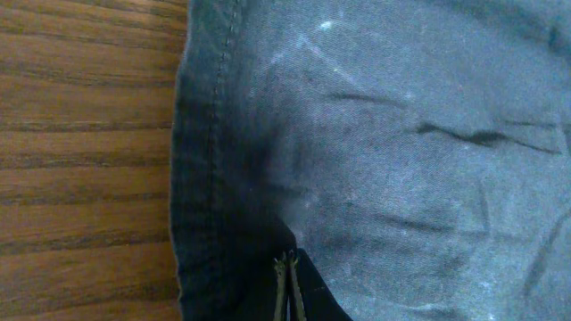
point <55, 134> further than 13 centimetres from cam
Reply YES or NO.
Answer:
NO.
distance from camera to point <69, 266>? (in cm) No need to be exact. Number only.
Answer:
7
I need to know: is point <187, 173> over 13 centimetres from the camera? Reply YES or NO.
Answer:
NO.
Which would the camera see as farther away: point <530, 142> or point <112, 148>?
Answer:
point <530, 142>
